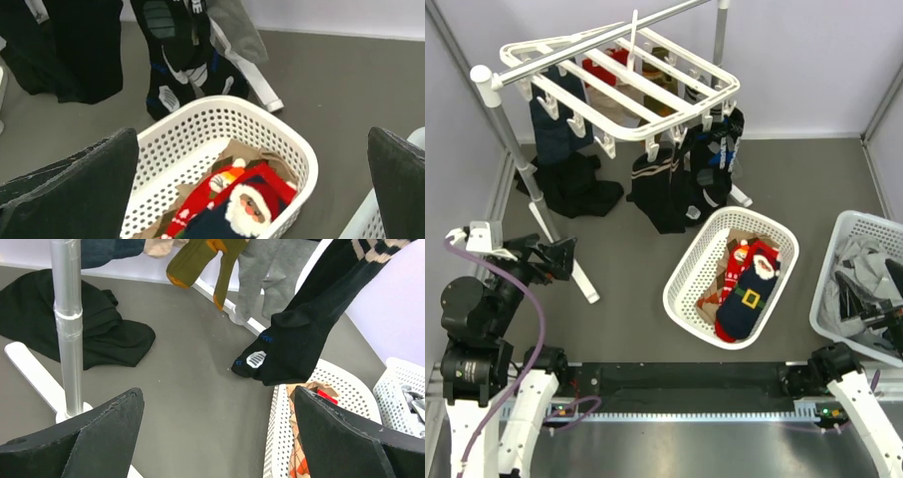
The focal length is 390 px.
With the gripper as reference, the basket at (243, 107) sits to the left.
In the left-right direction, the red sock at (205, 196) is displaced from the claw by 73 mm to the left.
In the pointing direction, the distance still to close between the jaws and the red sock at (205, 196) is 139 mm.
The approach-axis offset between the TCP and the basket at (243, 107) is 259 mm.
